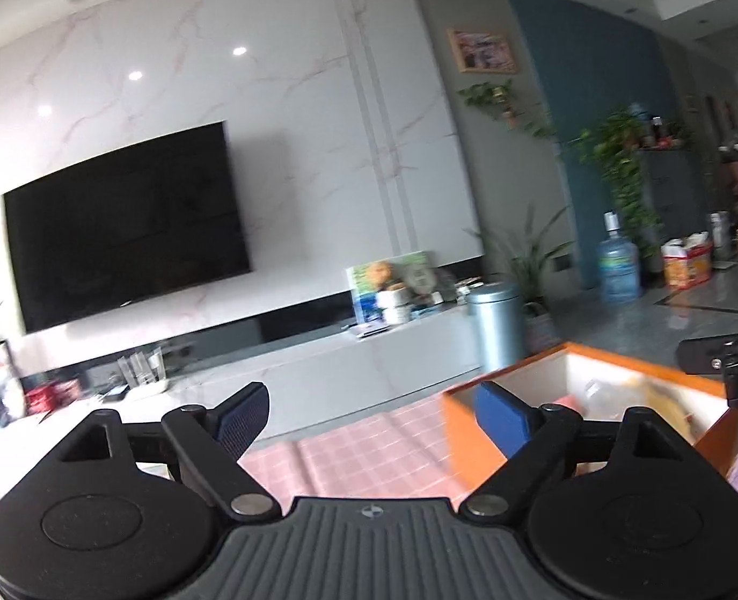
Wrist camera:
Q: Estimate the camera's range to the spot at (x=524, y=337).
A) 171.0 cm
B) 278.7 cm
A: A
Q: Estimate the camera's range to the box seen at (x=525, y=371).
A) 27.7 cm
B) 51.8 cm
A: B
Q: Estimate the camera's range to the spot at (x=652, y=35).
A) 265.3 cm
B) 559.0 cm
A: A
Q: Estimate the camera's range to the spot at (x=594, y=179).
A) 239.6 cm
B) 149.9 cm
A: A
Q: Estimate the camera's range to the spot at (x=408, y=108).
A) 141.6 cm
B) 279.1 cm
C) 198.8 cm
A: C
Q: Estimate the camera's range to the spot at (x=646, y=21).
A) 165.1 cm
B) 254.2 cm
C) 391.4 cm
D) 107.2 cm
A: B
